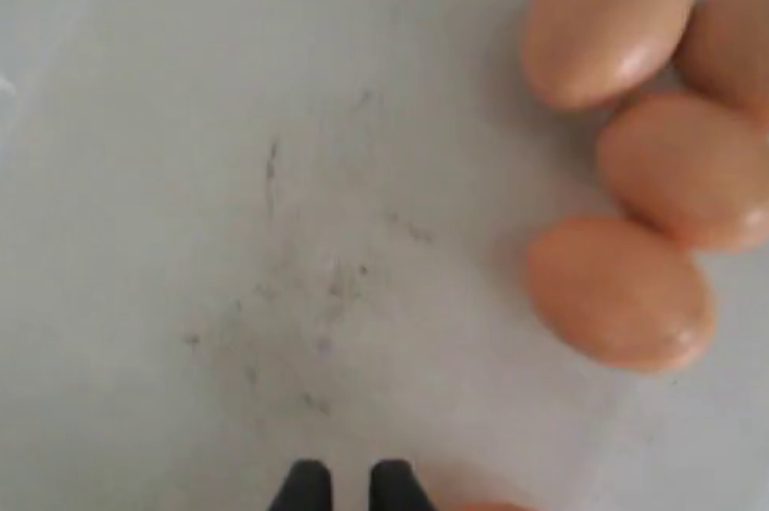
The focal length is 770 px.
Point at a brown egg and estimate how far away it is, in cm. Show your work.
Location: (616, 288)
Edges: (529, 247), (710, 338)
Apparent size = √((710 - 529)² + (338 - 247)²) = 203 px
True size ≈ 5.6 cm
Distance from the camera = focal length × true size / apparent size = 770 × 5.6 / 203 = 21.2 cm
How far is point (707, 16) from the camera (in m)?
0.227
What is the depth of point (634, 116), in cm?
22.1
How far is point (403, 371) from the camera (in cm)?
24.8
